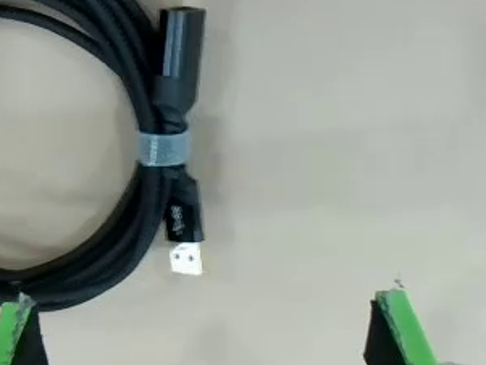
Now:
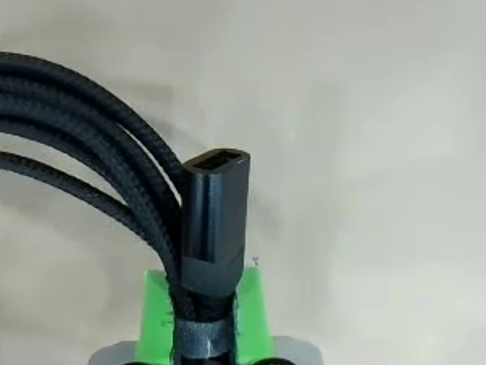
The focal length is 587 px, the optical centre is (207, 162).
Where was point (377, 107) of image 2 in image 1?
[331, 36]
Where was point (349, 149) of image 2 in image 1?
[309, 72]
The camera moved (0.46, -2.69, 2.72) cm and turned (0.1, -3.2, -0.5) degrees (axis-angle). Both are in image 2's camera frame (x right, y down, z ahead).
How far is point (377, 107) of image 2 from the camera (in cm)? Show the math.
In image 1: (331, 36)
Lens distortion: small
With the camera's turn undone = (331, 36) rotated by (-0.1, 3.2, 0.5) degrees = (367, 37)
Parallax in y = 37 - 107 = -70 px
Pixels from centre = 37 - 162 = -125 px
Depth = (focal length * move down - pixels from centre * move ahead) / parallax = (587 * (-2.69) - (-125) * 2.72) / (-70) = (-1579.03 - (-340)) / (-70) = -1239.03 / (-70) = 17.7 cm
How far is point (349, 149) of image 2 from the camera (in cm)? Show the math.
In image 1: (309, 72)
Lens distortion: small
With the camera's turn undone = (309, 72) rotated by (-0.1, 3.2, 0.5) degrees = (344, 73)
Parallax in y = 73 - 149 = -76 px
Pixels from centre = 73 - 162 = -89 px
Depth = (focal length * move down - pixels from centre * move ahead) / parallax = (587 * (-2.69) - (-89) * 2.72) / (-76) = (-1579.03 - (-242.08)) / (-76) = -1336.95 / (-76) = 17.6 cm
